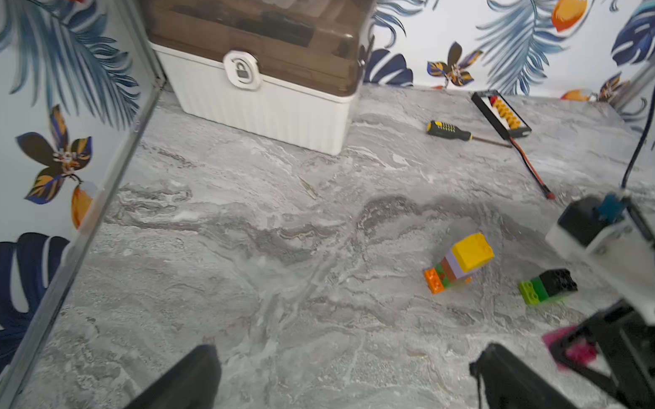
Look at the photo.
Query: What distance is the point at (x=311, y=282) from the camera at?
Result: 394 millimeters
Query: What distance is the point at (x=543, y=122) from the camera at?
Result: 636 millimeters
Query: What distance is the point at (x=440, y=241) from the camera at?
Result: 440 millimeters
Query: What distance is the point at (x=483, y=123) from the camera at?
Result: 610 millimeters
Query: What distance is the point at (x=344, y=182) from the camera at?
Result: 493 millimeters
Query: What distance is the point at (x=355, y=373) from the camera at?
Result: 337 millimeters
